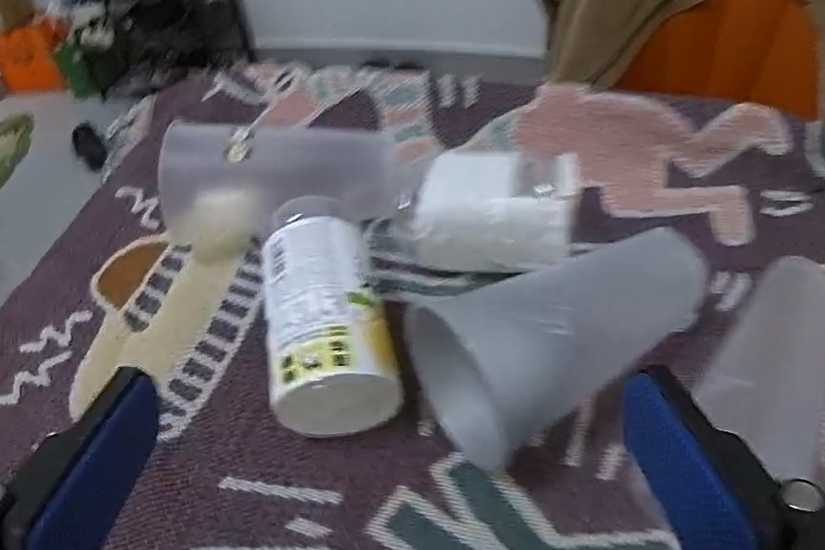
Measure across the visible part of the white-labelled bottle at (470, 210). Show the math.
Physical span ≈ 9.3 cm
Edges: (409, 206), (573, 217)
Span in pixels = √((573 − 409)² + (217 − 206)²) = 164 px
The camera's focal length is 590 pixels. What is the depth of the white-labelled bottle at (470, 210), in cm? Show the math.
Depth = focal length × physical span ÷ span in pixels = 590 × 9.3 ÷ 164 = 33.5 cm
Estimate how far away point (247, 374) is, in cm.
32.7
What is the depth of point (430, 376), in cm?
29.5
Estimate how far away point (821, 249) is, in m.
0.331
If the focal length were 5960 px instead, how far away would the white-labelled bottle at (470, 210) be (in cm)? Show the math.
Depth = focal length × physical span ÷ span in pixels = 5960 × 9.3 ÷ 164 = 338.0 cm
